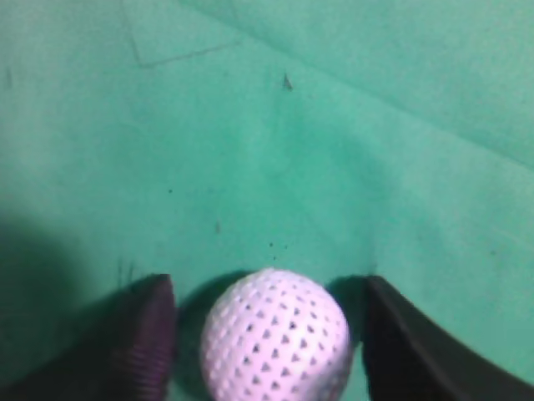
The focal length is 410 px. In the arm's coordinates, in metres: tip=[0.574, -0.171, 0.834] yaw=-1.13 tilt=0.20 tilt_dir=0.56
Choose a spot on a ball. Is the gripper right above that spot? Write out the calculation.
Ball: at (276, 339)
Going straight down, the gripper lands at: (264, 271)
Gap right in the image ≈ 0.003 m
Gap up in the image ≈ -0.006 m
Image right, in the arm's axes = (cos(yaw), sin(yaw)) = (cos(-1.13), sin(-1.13)) = (0.427, -0.904)
Image up, in the arm's axes = (-sin(yaw), cos(yaw)) = (0.904, 0.427)
Move = gap right * image right + gap up * image up = 0.003 * (0.427, -0.904) + (-0.006) * (0.904, 0.427) = (-0.004, -0.005) m
Target = tip + move = (0.574, -0.171) + (-0.004, -0.005) = (0.570, -0.176) m
Length of the move = sqrt((-0.004)^2 + (-0.005)^2) = 0.006 m
Lined up (within 0.02 m)? 0.006 < 0.02, so yes
